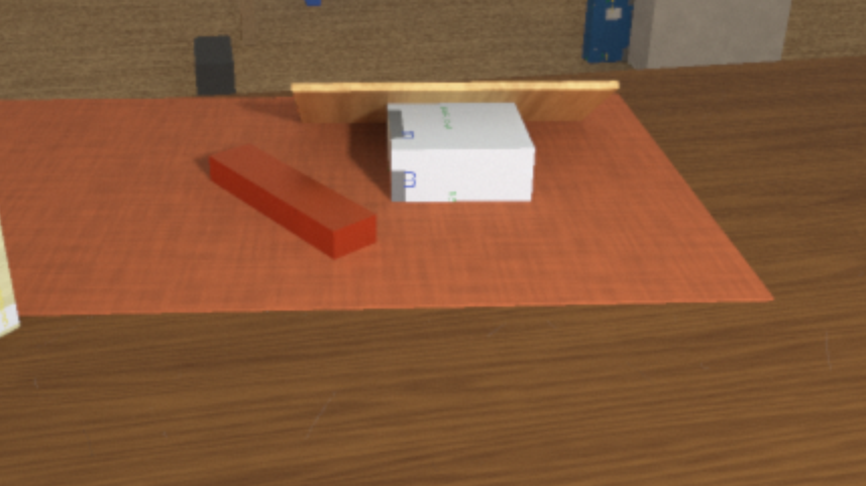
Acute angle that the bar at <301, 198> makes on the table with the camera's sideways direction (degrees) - 47°
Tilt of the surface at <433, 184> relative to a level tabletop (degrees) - 90°
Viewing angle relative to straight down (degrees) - 61°
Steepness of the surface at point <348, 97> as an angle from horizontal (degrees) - 36°
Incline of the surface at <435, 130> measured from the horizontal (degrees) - 0°
